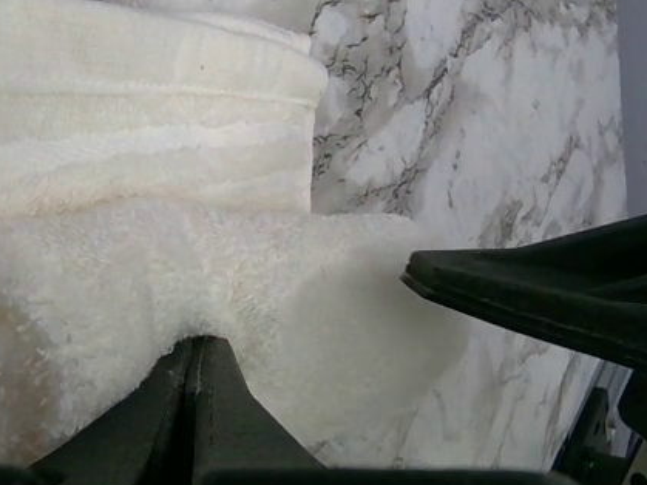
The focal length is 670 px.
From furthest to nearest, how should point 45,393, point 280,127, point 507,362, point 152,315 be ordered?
point 507,362
point 280,127
point 152,315
point 45,393

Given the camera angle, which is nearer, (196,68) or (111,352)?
(111,352)

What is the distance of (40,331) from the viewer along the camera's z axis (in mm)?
105

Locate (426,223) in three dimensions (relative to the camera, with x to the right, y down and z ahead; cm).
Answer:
(4.6, -0.9, 32.1)

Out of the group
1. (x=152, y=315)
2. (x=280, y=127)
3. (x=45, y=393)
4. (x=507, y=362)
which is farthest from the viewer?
(x=507, y=362)

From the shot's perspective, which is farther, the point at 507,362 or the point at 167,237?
the point at 507,362

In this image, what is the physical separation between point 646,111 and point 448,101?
0.436 meters

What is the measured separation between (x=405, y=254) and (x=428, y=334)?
0.073 ft

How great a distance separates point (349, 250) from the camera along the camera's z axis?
175 mm

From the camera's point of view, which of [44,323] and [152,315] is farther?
[152,315]

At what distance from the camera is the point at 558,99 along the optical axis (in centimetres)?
49.6

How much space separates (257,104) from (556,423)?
428 mm

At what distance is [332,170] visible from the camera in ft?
0.832

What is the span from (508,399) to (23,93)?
37.3 cm

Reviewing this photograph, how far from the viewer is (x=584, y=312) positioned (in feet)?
0.456

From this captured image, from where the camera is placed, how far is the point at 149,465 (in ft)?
0.242

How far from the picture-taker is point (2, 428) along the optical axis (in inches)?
4.07

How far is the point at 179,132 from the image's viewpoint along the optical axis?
0.491 feet

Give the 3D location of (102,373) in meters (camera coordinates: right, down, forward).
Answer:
(-0.038, 0.022, 0.110)

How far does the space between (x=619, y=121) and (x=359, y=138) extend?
18.70 inches

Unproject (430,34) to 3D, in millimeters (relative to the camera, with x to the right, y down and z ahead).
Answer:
(47, -95, 321)

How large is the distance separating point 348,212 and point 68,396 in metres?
0.171

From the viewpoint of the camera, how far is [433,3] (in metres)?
0.323
